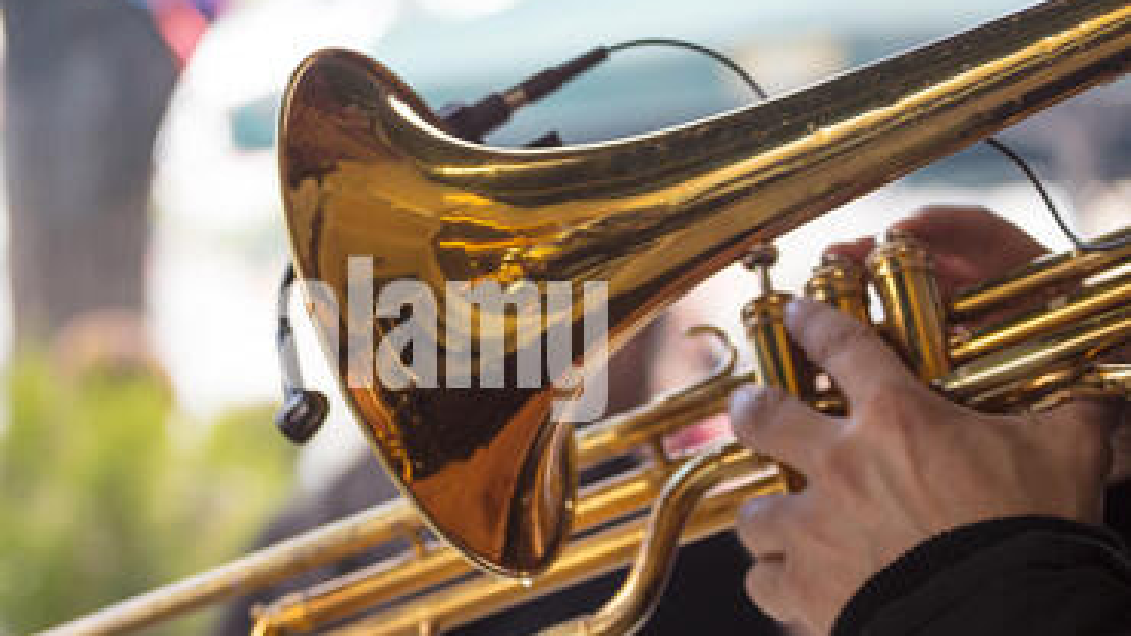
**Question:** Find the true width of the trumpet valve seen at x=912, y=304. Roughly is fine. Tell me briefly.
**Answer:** Roughly 18 mm.

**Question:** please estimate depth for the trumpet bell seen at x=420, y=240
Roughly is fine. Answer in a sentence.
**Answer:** Its depth is about 544 mm.

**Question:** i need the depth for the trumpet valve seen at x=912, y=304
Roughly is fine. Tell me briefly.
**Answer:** 570 mm from the camera.

